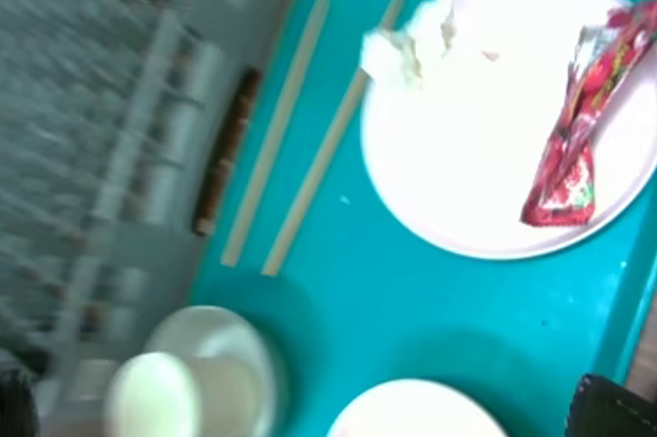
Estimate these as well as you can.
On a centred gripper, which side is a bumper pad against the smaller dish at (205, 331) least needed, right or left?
Right
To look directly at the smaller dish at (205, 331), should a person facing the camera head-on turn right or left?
Right
